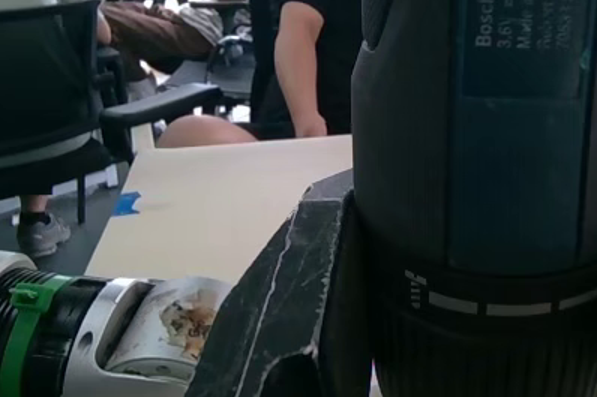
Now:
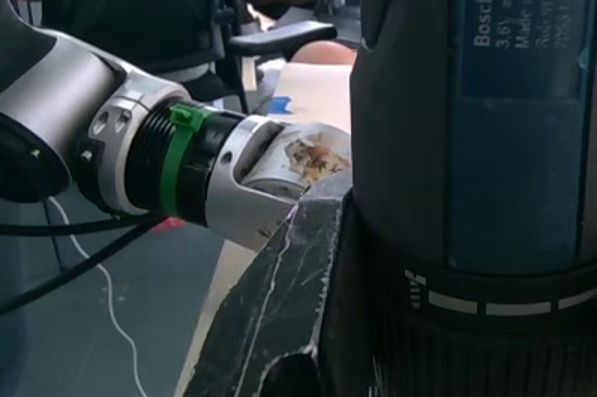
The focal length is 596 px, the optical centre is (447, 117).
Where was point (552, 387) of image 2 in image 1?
on the gripper
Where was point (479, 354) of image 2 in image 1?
on the gripper
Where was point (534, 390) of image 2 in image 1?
on the gripper
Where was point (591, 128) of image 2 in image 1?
on the gripper
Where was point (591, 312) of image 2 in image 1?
on the gripper
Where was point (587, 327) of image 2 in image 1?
on the gripper
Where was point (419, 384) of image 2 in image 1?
on the gripper
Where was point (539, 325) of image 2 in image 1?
on the gripper
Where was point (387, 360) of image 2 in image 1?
on the gripper
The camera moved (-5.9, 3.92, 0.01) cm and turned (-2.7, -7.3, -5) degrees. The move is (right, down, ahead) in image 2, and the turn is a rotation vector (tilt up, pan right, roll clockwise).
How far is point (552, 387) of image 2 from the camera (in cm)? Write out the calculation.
Match in image 1: it moves with the camera, so can't triangulate
Depth by eye ≈ 7.9 cm
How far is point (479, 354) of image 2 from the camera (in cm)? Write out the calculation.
Match in image 1: it moves with the camera, so can't triangulate
Depth by eye ≈ 7.4 cm
